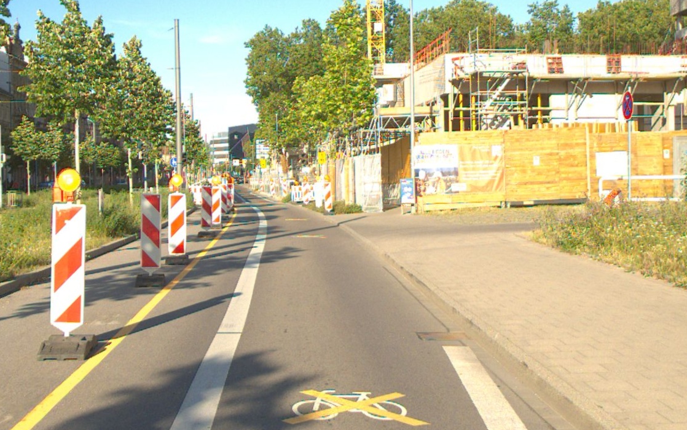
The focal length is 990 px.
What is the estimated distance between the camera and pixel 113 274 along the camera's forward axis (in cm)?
1610

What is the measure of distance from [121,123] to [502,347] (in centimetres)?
2776

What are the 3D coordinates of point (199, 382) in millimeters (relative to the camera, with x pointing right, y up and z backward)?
(-1123, -1242, -7763)

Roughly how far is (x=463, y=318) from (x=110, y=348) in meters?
3.77

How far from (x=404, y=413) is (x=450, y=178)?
29.8m

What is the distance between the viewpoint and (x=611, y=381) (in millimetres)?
7246

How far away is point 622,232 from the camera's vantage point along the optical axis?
15.7m

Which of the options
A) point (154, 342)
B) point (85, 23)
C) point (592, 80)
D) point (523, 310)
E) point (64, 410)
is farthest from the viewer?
point (592, 80)

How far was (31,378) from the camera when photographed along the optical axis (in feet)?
27.0

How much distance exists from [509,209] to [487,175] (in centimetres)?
210

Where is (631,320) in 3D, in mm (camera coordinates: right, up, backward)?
(2842, -988, -9910)

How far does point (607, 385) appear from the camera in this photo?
7.08 meters

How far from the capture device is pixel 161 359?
28.5 ft

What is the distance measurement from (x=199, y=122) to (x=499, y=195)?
36.6 metres

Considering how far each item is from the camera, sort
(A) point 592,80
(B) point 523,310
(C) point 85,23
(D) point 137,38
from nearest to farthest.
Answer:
1. (B) point 523,310
2. (C) point 85,23
3. (D) point 137,38
4. (A) point 592,80

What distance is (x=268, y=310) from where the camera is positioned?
38.8ft

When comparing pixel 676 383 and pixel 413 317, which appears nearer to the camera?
pixel 676 383

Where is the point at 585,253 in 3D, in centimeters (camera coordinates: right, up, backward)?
(398, -60, -1646)

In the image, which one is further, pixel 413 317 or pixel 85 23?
pixel 85 23

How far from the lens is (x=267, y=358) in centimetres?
884

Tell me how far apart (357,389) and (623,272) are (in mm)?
7473

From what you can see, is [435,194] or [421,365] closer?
[421,365]

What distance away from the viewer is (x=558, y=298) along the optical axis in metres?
11.7
